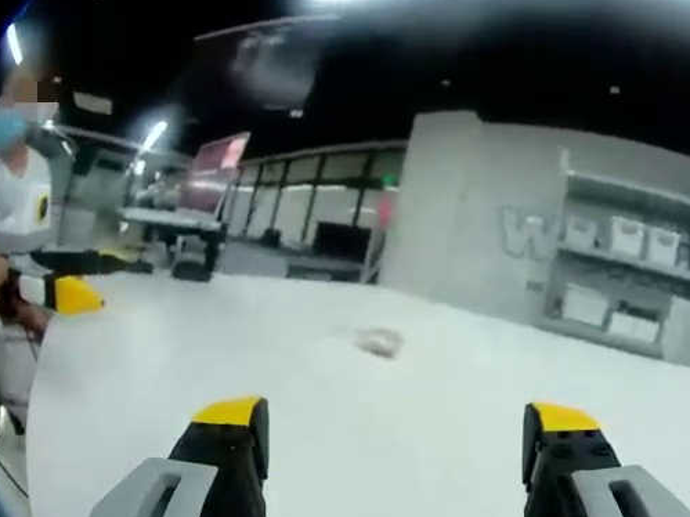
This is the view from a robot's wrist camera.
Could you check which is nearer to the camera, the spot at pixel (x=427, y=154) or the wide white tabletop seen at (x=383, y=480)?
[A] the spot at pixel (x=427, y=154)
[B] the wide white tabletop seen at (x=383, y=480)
[B] the wide white tabletop seen at (x=383, y=480)

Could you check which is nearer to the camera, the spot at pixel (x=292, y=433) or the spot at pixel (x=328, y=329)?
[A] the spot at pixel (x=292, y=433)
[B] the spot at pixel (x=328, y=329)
[A] the spot at pixel (x=292, y=433)

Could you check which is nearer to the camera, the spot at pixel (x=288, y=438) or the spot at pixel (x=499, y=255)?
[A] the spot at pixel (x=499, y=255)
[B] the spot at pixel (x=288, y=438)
[B] the spot at pixel (x=288, y=438)

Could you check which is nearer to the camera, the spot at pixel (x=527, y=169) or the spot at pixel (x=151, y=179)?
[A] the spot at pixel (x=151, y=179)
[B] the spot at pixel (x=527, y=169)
[B] the spot at pixel (x=527, y=169)

